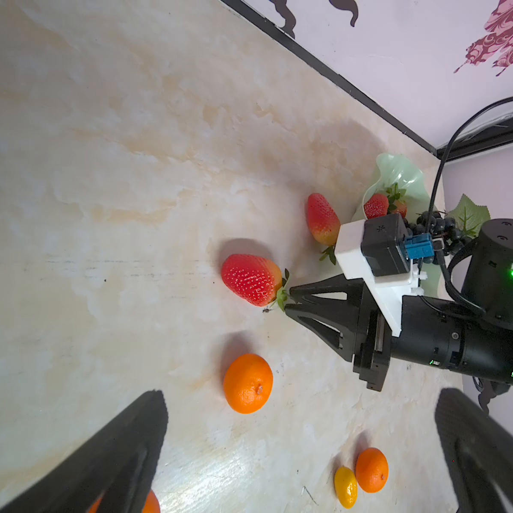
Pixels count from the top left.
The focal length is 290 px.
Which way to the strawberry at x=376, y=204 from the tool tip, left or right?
Right

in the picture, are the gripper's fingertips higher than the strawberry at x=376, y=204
No

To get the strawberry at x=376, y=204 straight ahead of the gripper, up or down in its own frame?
Down

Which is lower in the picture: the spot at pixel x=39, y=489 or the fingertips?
The spot at pixel x=39, y=489

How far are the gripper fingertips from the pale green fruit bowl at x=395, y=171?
38.2 centimetres

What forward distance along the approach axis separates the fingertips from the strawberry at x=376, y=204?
32.1 centimetres

